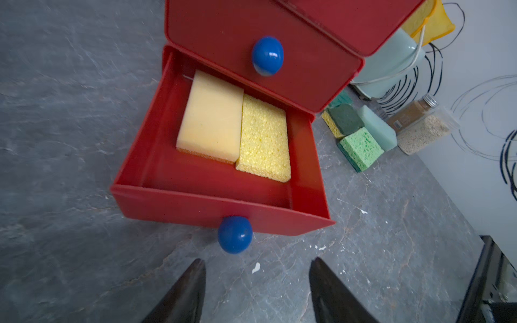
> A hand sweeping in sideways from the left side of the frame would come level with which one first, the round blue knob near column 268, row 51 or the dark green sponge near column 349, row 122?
the round blue knob
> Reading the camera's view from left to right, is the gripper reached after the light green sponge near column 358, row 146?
no
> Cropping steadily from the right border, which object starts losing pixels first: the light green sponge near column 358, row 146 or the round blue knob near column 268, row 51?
the light green sponge
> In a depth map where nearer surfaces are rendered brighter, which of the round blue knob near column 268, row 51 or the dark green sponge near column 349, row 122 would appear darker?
the dark green sponge
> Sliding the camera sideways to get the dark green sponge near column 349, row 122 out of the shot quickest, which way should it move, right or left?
left
